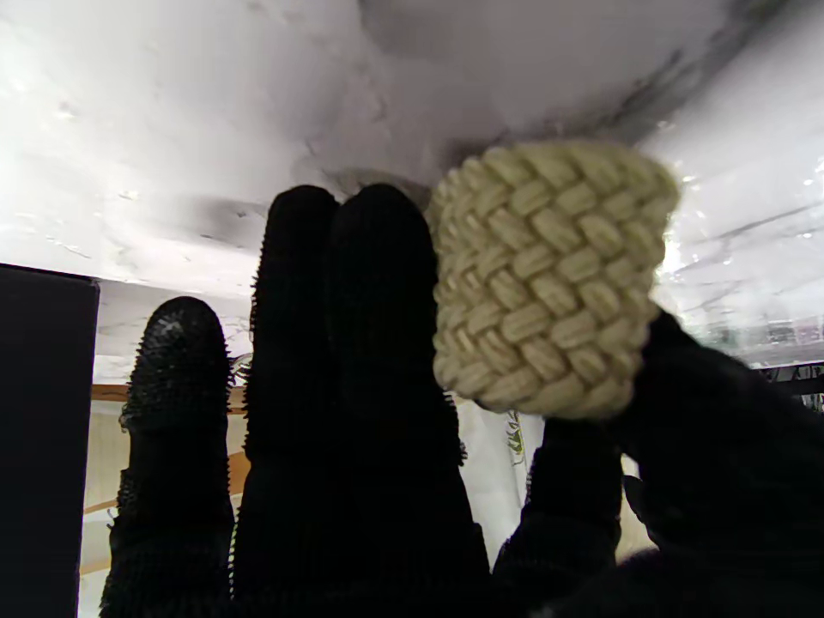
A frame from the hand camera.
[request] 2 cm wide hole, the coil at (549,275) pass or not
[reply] No.
